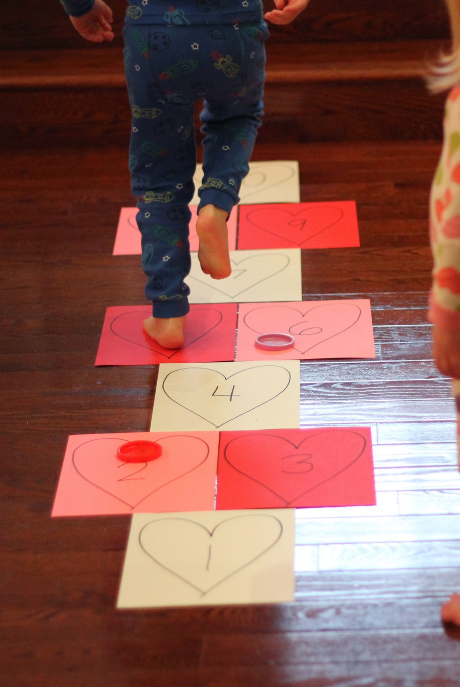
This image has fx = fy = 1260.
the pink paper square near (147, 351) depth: 2.59 m
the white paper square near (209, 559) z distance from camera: 2.06 m
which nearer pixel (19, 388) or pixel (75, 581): Pixel (75, 581)
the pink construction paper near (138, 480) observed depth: 2.23 m
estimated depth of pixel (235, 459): 2.26 m
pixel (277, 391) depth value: 2.44 m
